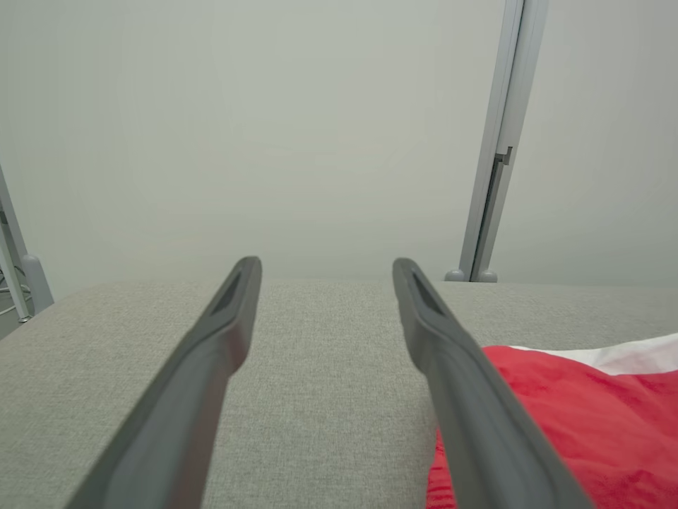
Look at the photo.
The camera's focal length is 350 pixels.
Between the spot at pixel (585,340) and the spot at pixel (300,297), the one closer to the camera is the spot at pixel (585,340).
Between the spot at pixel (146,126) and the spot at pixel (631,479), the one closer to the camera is the spot at pixel (631,479).
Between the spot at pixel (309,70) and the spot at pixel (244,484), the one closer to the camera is the spot at pixel (244,484).
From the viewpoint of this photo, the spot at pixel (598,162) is 0.661 metres away.
